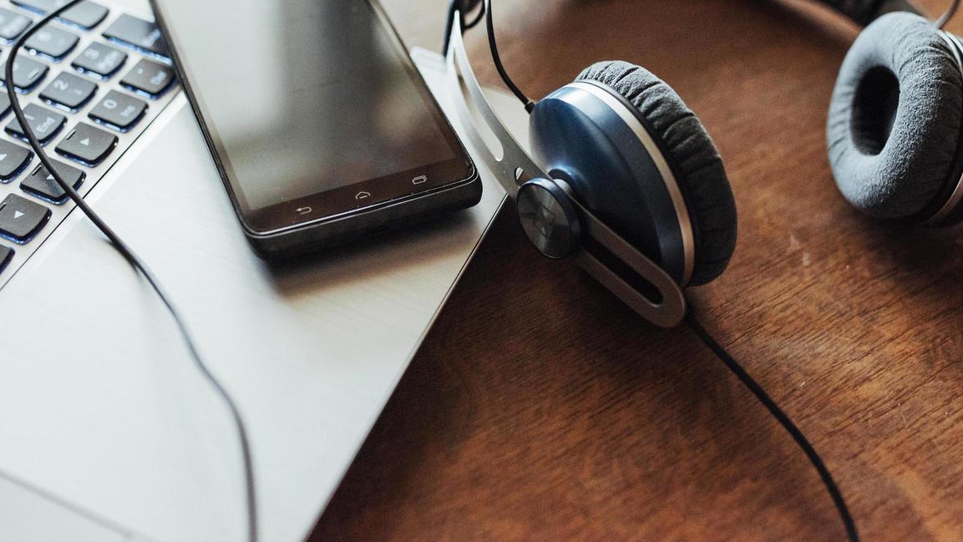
### the black audio cable near (782, 422), width
I need it in cm. Tell me briefly.
0.3 cm wide.

### Measure the headphone ear cup near (681, 159) to the black smartphone near (306, 95), straight line. I need it in cm. Answer in a sentence.
It's about 12.9 cm.

### What is the true length of the headphone ear cup near (681, 159), not its size in pixels in cm? Answer in a sentence.
That's around 6.4 cm.

